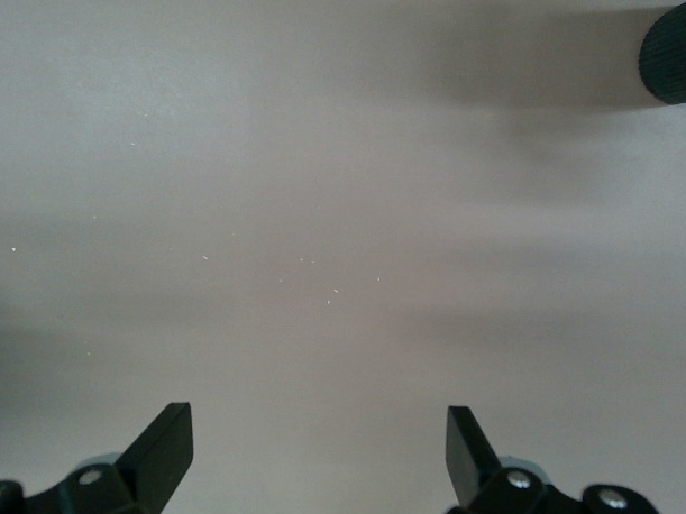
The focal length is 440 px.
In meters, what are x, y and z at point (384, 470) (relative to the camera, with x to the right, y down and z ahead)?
(0.054, 0.280, 0.563)

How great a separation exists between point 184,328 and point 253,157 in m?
0.219

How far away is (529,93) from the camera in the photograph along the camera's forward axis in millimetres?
450

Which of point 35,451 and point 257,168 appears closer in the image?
point 257,168

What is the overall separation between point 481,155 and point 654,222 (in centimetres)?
21.4

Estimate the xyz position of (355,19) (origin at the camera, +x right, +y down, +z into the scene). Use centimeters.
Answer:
(1.3, -24.1, 43.8)

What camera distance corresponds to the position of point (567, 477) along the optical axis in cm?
55.8

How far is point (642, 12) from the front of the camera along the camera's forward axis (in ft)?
1.410

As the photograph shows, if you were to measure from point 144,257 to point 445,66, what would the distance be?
1.287 feet

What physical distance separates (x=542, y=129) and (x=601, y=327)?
0.803ft

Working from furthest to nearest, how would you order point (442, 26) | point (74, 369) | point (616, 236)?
1. point (74, 369)
2. point (616, 236)
3. point (442, 26)

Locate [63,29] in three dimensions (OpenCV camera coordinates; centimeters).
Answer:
(-28.6, -23.3, 44.7)

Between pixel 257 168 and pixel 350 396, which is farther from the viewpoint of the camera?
pixel 350 396

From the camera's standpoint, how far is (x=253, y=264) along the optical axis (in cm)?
50.1

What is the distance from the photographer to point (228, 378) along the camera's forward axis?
0.537m

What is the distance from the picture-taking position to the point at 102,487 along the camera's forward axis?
10.5cm

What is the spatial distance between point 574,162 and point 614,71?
98mm

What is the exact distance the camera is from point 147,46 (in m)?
0.449

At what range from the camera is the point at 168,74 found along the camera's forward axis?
0.455m

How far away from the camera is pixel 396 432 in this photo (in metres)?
0.549

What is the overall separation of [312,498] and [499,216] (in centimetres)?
43.8

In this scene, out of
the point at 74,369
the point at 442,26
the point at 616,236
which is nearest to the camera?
the point at 442,26

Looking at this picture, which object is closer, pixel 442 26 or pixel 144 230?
pixel 442 26
